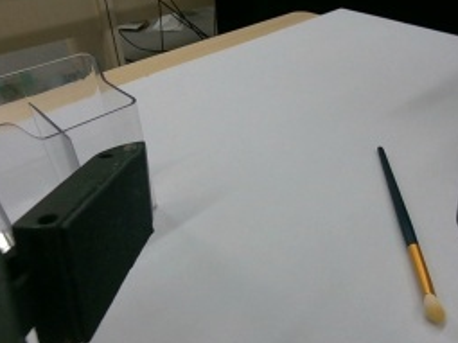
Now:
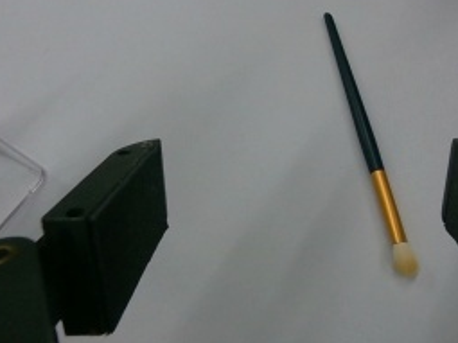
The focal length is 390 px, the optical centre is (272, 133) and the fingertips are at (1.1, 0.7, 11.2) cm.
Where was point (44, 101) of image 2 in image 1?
[165, 164]
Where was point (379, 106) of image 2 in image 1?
[418, 208]
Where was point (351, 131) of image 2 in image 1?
[392, 219]
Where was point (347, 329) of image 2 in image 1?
out of view
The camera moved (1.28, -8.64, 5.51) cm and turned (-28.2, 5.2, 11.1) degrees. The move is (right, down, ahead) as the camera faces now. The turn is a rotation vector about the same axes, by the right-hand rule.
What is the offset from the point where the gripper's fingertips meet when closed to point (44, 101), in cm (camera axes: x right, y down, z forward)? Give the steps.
Match in image 1: (165, 164)
Lens distortion: small
Without the rotation = (165, 164) rotated by (28.2, -5.2, -11.1) degrees = (105, -11)
Disparity in y = -11 - 101 = -112 px
Pixels from centre = -11 - 133 = -144 px
Depth = (focal length * move down - pixels from centre * move ahead) / disparity = (390 * (-8.64) - (-144) * 5.51) / (-112) = (-3369.6 - (-793.44)) / (-112) = -2576.16 / (-112) = 23.0 cm
Right of the camera ~ -13.6 cm
Down from the camera ~ -1.9 cm
Offset = (right, down, depth) - fingertips = (-13.6, -1.9, 23.0) - (1.1, 0.7, 11.2) = (-14.7, -2.6, 11.8) cm
Would the fingertips close on that exact spot? no
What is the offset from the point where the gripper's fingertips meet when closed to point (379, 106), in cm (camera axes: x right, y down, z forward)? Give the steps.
Match in image 1: (418, 208)
Lens distortion: small
Without the rotation = (418, 208) rotated by (28.2, -5.2, -11.1) degrees = (377, -14)
Disparity in y = -14 - 106 = -120 px
Pixels from centre = -14 - 133 = -147 px
Depth = (focal length * move down - pixels from centre * move ahead) / disparity = (390 * (-8.64) - (-147) * 5.51) / (-120) = (-3369.6 - (-809.97)) / (-120) = -2559.63 / (-120) = 21.3 cm
Right of the camera = (x - centre x) * depth / focal length = (379 - 272) * 21.3 / 390 = 5.8 cm
Down from the camera = (y - centre y) * depth / focal length = (106 - 133) * 21.3 / 390 = -1.5 cm
Offset = (right, down, depth) - fingertips = (5.8, -1.5, 21.3) - (1.1, 0.7, 11.2) = (4.7, -2.2, 10.1) cm
Would the fingertips close on that exact spot? no
